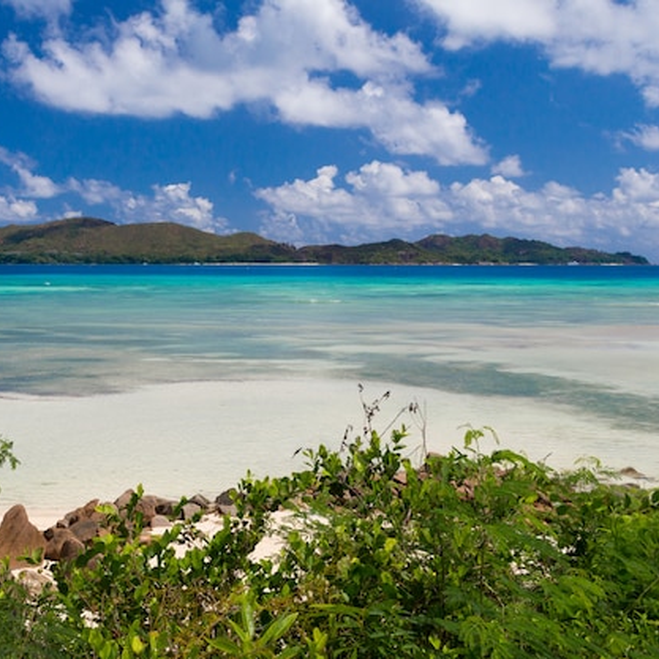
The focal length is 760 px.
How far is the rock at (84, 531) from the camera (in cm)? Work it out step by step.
Opposite edges: (74, 536), (97, 522)
Physical size ≈ 24.9 cm
Apparent size = √((97 - 74)² + (536 - 522)²) = 27 px
Distance = focal length × physical size / apparent size = 760 × 24.9 / 27 = 700.9 cm
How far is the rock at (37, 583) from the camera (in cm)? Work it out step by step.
Opposite edges: (16, 580), (53, 580)
Physical size ≈ 26.7 cm
Apparent size = 53 - 16 = 37 px
Distance = focal length × physical size / apparent size = 760 × 26.7 / 37 = 548.4 cm
